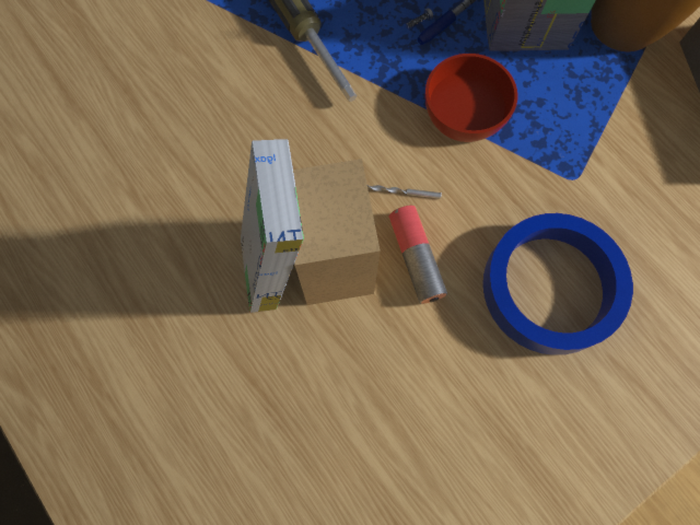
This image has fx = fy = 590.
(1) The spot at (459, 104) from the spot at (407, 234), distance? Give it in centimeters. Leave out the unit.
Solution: 12.5
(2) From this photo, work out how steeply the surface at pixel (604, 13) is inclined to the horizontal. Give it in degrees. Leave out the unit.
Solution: 78
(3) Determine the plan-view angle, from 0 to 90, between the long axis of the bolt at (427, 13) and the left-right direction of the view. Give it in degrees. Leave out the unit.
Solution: 33
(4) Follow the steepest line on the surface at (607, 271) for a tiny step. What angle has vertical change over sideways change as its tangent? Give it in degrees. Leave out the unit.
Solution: 90
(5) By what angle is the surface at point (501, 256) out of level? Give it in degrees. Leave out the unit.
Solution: 1
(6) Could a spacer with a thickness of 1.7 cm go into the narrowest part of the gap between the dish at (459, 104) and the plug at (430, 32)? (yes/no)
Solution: Yes.
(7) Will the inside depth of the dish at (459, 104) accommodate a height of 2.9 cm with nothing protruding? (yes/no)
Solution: No.
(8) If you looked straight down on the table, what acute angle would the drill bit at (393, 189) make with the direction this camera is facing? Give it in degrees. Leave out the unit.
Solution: 82
